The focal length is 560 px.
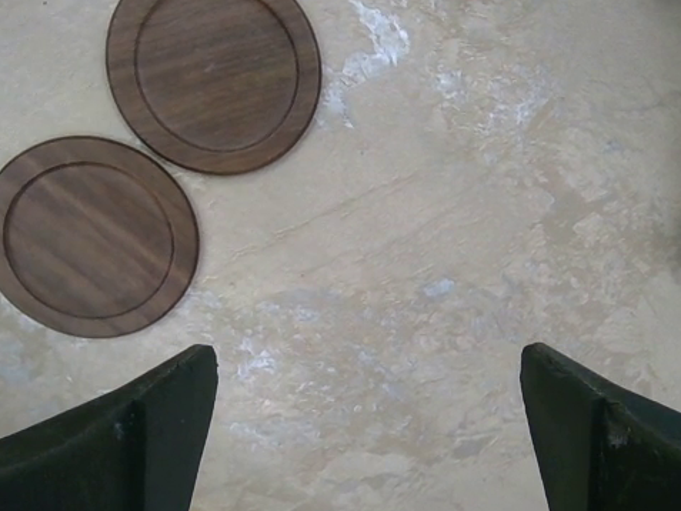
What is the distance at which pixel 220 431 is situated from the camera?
28.5cm

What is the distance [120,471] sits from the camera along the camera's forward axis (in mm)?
93

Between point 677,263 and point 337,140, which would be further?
point 677,263

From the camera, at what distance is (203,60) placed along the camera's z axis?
249 mm

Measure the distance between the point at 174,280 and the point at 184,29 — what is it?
0.356 feet

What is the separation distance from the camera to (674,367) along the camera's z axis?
0.324 meters

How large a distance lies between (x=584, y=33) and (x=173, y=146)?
0.676 feet

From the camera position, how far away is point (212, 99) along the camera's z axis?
0.826ft

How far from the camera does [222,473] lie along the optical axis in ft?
0.950

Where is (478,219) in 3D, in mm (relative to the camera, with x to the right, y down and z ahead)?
(71, -19, 288)

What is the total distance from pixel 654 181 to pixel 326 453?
232mm

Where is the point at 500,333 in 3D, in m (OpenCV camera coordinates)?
(0.088, 0.043, 0.301)

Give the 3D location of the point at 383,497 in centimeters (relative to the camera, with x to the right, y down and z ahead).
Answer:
(2.4, 13.7, 30.8)

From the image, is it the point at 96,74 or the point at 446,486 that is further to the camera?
the point at 446,486

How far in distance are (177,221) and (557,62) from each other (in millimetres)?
200

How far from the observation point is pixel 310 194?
10.70 inches

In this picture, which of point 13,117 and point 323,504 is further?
point 323,504

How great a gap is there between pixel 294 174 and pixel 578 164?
149 mm

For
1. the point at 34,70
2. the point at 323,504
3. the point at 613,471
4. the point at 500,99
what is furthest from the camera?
the point at 323,504

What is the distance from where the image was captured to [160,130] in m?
0.250

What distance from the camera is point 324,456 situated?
29.7 centimetres

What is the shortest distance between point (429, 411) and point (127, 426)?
0.754ft

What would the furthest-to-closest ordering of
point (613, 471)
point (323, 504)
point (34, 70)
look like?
point (323, 504) > point (34, 70) > point (613, 471)
